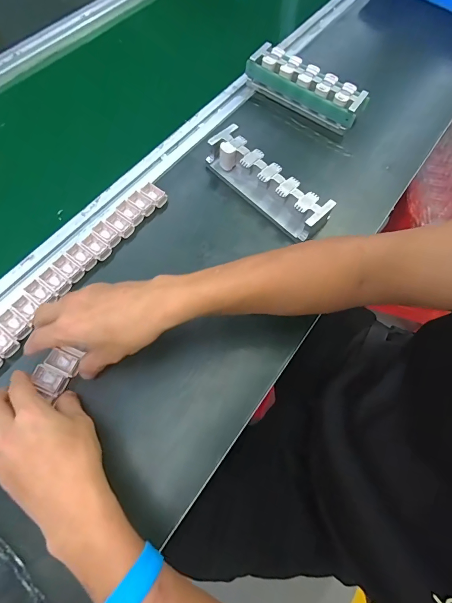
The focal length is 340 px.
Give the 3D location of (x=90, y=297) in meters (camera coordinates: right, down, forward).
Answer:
(-0.126, -0.004, 0.321)

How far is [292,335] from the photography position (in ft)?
1.276

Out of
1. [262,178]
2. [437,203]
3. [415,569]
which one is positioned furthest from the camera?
[437,203]

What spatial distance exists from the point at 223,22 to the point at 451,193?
2.515ft

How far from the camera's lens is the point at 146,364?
38.5cm

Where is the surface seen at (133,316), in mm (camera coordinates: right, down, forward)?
(-82, 12, 307)

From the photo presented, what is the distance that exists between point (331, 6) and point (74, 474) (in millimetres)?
919

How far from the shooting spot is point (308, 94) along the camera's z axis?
0.524m

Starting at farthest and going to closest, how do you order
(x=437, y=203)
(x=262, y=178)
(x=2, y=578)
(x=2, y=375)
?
1. (x=437, y=203)
2. (x=262, y=178)
3. (x=2, y=375)
4. (x=2, y=578)

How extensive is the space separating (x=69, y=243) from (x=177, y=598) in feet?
1.232

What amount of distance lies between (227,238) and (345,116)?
0.276 meters

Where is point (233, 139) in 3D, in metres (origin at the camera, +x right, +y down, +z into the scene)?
(0.010, -0.227, 0.469)

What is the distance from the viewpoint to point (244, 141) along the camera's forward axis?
0.468 metres

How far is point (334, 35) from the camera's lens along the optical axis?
64.4 cm

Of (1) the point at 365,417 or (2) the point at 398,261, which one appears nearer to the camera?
(2) the point at 398,261

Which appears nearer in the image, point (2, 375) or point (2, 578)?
point (2, 578)

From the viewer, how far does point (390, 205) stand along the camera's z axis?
498mm

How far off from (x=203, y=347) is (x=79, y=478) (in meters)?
0.171

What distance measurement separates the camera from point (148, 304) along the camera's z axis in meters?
0.310

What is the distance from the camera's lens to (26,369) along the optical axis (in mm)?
406

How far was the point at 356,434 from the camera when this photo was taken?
14.20 inches

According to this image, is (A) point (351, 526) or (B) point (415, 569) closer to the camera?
(B) point (415, 569)

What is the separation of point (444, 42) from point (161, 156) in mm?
681
